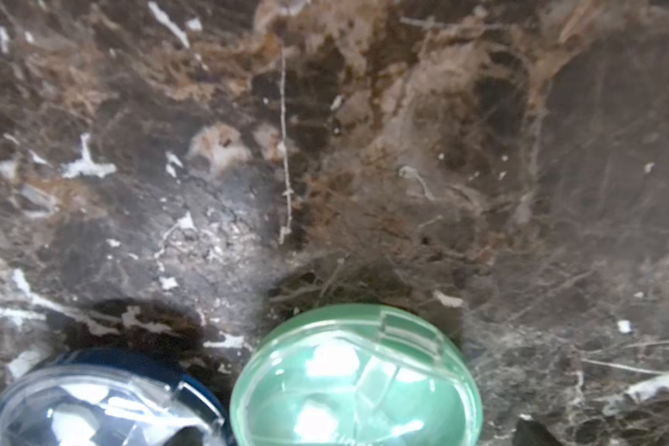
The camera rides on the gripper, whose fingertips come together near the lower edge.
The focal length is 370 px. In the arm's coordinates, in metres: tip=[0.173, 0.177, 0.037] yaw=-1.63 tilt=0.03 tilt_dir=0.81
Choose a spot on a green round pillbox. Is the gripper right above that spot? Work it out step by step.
Green round pillbox: pixel (356, 402)
Where the gripper would land: (363, 400)
Offset right in the picture ≈ -0.002 m
Offset up in the picture ≈ -0.001 m
Picture right, in the arm's axes = (cos(yaw), sin(yaw)) = (cos(-1.63), sin(-1.63)) = (-0.059, -0.998)
Picture up, in the arm's axes = (-sin(yaw), cos(yaw)) = (0.998, -0.059)
Move = offset right × picture right + offset up × picture up = -0.002 × (-0.059, -0.998) + (-0.001) × (0.998, -0.059) = (-0.001, 0.002) m
Target = tip + move = (0.173, 0.177) + (-0.001, 0.002) = (0.172, 0.179) m
Length of the move = √((-0.001)² + 0.002²) = 0.002 m
Lined up (within 0.02 m)? 0.002 < 0.02, so yes
